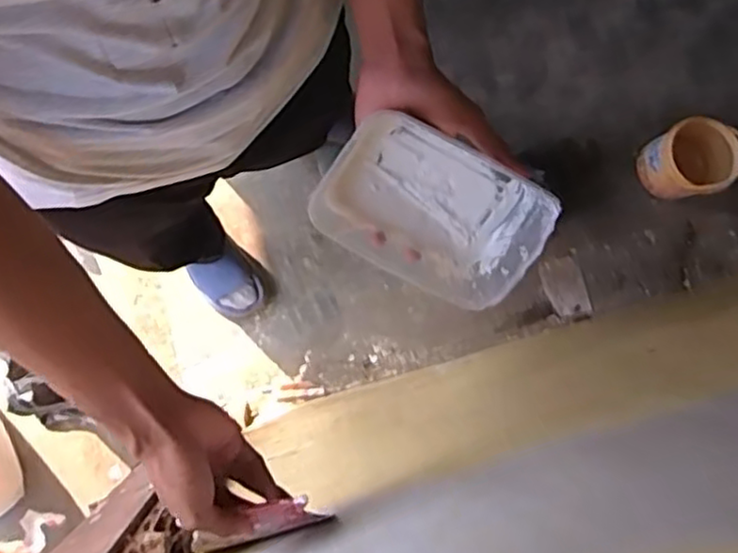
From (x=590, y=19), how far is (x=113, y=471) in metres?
1.43

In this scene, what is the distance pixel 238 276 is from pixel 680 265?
94.1 centimetres

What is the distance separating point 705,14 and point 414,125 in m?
1.37

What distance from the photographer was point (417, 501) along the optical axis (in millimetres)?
629

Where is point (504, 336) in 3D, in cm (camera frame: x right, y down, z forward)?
(27.7, 11.1, 143.1)

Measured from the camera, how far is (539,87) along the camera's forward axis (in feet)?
4.79

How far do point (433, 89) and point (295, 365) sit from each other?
38.52 inches

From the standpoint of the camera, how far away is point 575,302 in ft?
4.82

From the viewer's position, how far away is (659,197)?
148.3 centimetres

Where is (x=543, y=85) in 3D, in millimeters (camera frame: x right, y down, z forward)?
(391, -433, 1462)

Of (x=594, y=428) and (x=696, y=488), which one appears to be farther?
(x=594, y=428)

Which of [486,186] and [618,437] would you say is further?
[618,437]

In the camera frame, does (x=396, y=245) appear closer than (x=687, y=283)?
Yes

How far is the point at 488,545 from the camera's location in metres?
0.50

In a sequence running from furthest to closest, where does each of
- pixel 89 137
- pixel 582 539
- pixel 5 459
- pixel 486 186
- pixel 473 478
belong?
pixel 5 459, pixel 473 478, pixel 486 186, pixel 582 539, pixel 89 137

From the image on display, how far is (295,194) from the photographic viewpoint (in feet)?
4.68

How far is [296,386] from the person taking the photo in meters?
1.40

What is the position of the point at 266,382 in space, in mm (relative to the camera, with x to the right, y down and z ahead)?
(-207, 202, 1408)

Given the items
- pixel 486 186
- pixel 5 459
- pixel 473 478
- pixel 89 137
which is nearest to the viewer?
pixel 89 137

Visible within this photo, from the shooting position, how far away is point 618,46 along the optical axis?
4.967ft

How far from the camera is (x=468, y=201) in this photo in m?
0.55

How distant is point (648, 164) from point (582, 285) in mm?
291

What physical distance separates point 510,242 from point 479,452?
27.7 centimetres
